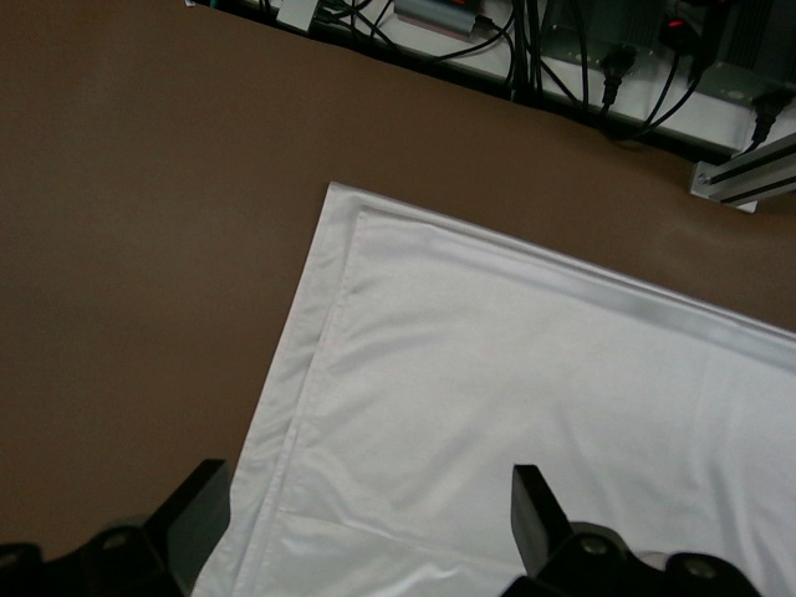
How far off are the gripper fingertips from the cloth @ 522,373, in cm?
41.5 centimeters
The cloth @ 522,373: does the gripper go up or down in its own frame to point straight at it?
down
